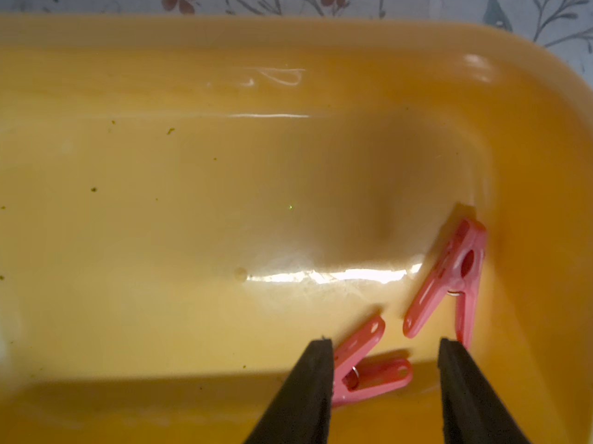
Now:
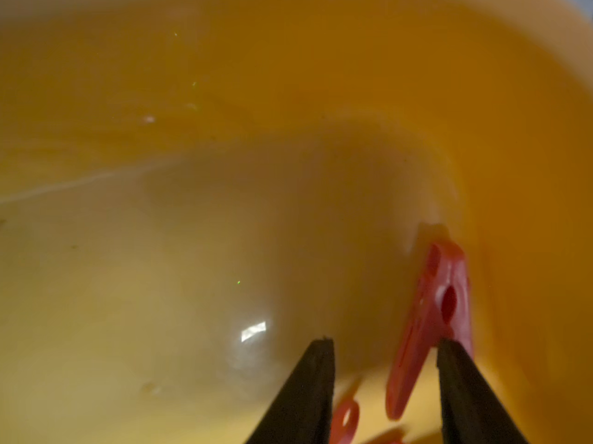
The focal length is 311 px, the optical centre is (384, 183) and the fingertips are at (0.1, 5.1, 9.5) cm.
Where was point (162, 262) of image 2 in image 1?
[270, 183]
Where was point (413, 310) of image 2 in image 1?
[439, 263]
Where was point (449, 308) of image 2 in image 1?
[467, 265]
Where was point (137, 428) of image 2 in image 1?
[225, 298]
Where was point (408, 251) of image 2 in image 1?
[445, 218]
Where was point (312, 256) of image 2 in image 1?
[374, 206]
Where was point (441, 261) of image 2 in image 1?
[468, 232]
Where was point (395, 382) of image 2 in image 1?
[412, 314]
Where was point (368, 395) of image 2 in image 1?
[392, 315]
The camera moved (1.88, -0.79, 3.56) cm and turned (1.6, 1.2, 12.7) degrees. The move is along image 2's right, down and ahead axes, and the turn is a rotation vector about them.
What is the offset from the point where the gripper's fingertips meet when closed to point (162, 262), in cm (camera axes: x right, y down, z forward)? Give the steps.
Same point in image 1: (270, 183)
Lens distortion: small
Corrected for the turn = (270, 183) rotated by (-1.6, -1.2, -12.7) degrees = (266, 218)
Shift in x = 266 - 162 = 104 px
Pixels from centre = 266 - 384 = -118 px
Depth = (focal length * move right - pixels from centre * move ahead) / shift = (311 * 1.88 - (-118) * 3.56) / 104 = (584.68 - (-420.08)) / 104 = 1004.76 / 104 = 9.7 cm
Right of the camera = (x - centre x) * depth / focal length = (162 - 384) * 9.7 / 311 = -6.9 cm
Down from the camera = (y - centre y) * depth / focal length = (262 - 183) * 9.7 / 311 = 2.5 cm
From the fingertips = (right, down, depth) - fingertips = (-6.9, 2.5, 9.7) - (0.1, 5.1, 9.5) = (-7.0, -2.6, 0.2) cm
If I closed now, would that point be between the fingertips? no
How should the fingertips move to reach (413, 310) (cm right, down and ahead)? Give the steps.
Same point in image 1: (439, 263)
Lens distortion: small
Corrected for the turn = (439, 263) rotated by (-1.6, -1.2, -12.7) degrees = (450, 258)
Shift in y = 258 - 310 = -52 px
Pixels from centre = 258 - 183 = 75 px
Depth = (focal length * move down - pixels from centre * move ahead) / shift = (311 * (-0.79) - 75 * 3.56) / (-52) = (-245.69 - 267) / (-52) = -512.69 / (-52) = 9.9 cm
Right of the camera ~ 0.9 cm
Down from the camera ~ 3.8 cm
From the fingertips = (right, down, depth) - fingertips = (0.9, 3.8, 9.9) - (0.1, 5.1, 9.5) = (0.8, -1.3, 0.4) cm
If I closed now, would that point be between the fingertips? maybe
